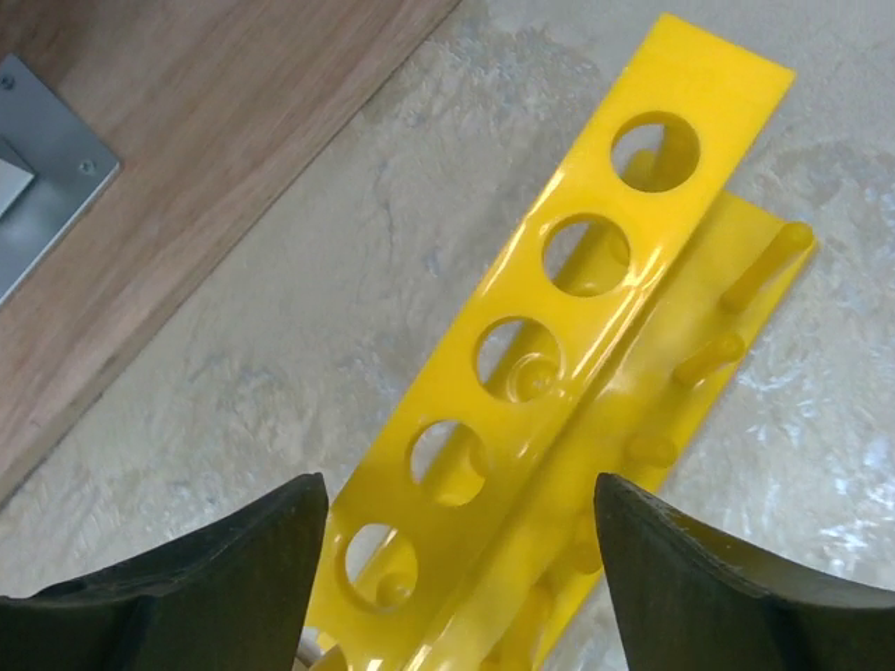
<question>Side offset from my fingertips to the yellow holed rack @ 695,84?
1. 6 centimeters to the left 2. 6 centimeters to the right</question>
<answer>2.</answer>
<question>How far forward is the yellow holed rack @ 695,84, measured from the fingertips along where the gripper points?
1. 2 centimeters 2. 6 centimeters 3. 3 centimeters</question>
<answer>2.</answer>
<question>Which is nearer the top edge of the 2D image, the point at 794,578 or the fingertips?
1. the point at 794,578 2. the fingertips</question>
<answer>2.</answer>
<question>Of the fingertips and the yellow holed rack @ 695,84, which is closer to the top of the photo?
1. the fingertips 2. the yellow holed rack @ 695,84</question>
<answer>2.</answer>
